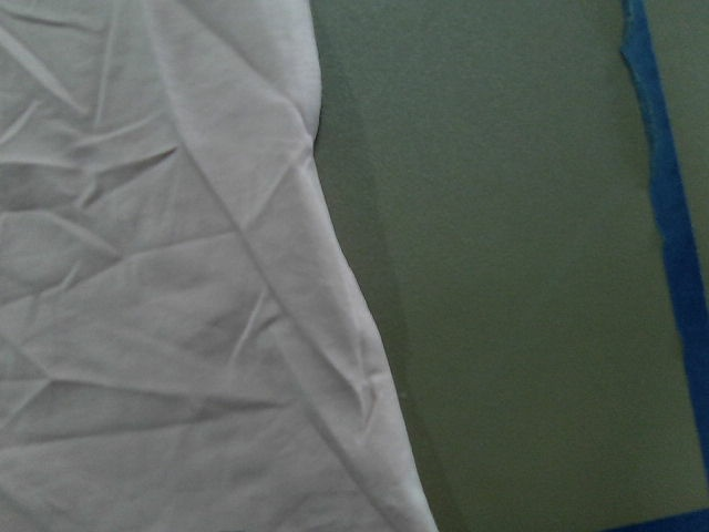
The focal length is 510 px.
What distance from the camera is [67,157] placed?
15.1cm

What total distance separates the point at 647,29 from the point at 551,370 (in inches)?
4.09

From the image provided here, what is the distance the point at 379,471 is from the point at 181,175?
10.4 centimetres

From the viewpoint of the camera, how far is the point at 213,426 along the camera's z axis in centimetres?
15.0

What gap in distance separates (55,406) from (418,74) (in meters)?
0.14

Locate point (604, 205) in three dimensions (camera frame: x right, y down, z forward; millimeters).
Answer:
(72, -17, 149)

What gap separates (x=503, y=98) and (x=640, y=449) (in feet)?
0.36

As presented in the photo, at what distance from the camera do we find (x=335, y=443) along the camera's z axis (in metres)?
0.15

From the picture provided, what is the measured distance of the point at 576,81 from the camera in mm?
150

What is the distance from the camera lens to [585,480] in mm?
149

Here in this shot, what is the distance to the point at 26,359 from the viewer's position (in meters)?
0.15

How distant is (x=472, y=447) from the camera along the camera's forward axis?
15.0 centimetres

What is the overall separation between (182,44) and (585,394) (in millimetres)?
156

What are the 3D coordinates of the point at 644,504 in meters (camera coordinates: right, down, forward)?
(0.084, 0.070, 0.149)

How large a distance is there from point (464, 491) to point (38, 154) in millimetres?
160

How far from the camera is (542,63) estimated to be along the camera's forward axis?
5.89 inches

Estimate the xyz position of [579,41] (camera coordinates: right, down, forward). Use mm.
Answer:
(65, -65, 149)

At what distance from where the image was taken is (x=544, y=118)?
15.0 cm
